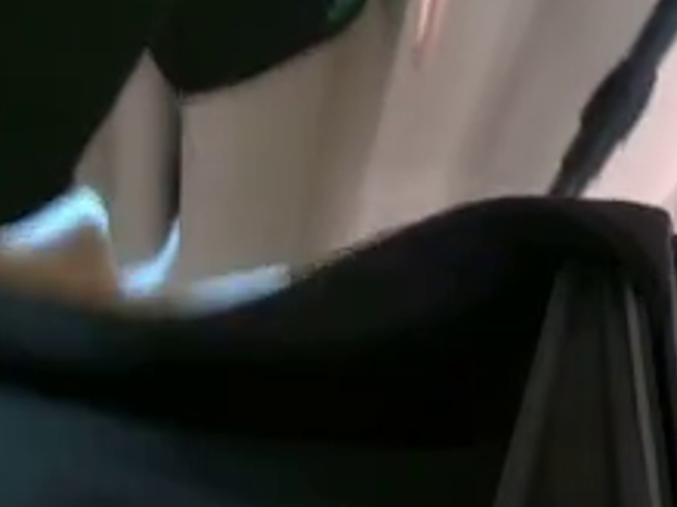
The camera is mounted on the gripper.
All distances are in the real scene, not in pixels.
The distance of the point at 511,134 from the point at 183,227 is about 428 mm.
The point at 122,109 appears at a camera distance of 1130 mm.
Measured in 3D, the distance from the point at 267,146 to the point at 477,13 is 340 mm.
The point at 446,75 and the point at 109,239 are 618 mm apart.
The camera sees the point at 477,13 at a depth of 878 mm.
